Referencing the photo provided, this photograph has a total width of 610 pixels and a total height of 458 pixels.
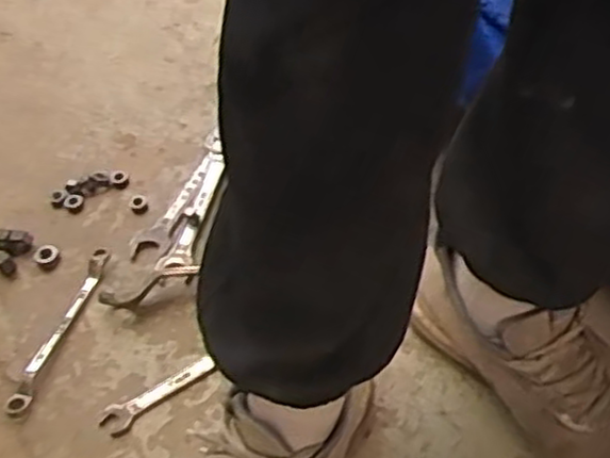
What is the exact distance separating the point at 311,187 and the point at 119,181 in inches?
20.42

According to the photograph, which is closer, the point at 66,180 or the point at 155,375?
the point at 155,375

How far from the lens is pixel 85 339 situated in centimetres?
78.7

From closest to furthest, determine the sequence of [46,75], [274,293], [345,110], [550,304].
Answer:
[345,110]
[274,293]
[550,304]
[46,75]

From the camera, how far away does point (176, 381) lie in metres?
0.746

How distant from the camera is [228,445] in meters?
0.584

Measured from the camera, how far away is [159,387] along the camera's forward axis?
2.434 feet

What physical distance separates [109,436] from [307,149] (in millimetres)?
415

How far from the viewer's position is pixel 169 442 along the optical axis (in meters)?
0.713

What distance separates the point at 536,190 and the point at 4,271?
1.855ft

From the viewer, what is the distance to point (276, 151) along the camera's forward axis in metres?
0.426

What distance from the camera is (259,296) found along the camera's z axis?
528 millimetres

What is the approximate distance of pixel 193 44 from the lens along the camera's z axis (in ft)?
3.531

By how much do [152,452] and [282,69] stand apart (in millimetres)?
439

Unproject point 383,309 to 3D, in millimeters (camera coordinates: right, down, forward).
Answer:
(52, 53, 520)

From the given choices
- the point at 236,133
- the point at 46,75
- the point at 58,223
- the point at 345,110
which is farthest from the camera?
the point at 46,75

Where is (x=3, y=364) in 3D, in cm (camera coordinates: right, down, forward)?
(-29.6, 13.3, 77.7)

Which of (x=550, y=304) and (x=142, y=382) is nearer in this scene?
(x=550, y=304)

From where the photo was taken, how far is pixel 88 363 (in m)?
0.771

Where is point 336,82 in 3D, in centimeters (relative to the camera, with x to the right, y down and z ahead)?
(1.6, -7.2, 38.7)

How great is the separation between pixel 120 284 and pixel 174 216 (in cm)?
9.6

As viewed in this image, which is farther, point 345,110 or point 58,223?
point 58,223

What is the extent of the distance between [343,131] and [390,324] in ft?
0.577
